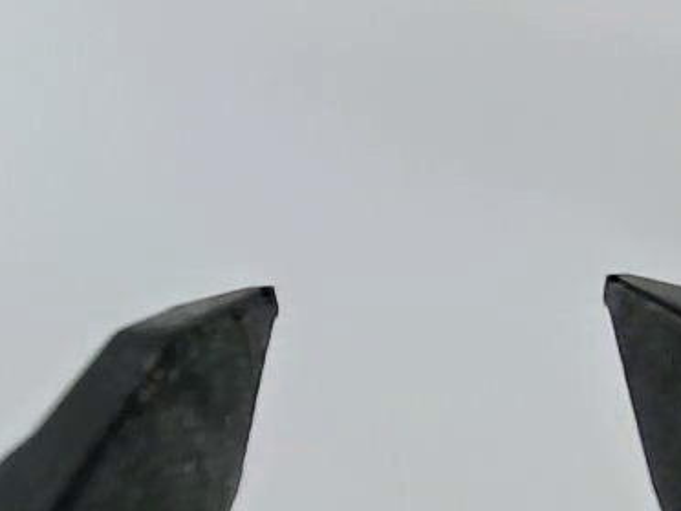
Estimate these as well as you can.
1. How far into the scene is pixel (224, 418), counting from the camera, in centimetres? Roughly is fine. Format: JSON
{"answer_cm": 8}
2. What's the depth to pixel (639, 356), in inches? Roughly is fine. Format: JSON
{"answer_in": 3}
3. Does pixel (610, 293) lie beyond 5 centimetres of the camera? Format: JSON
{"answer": true}
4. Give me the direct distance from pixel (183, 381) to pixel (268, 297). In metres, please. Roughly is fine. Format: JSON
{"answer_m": 0.03}
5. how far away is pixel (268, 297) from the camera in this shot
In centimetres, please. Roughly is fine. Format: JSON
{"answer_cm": 10}
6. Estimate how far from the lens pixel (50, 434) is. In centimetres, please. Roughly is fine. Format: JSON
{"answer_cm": 6}
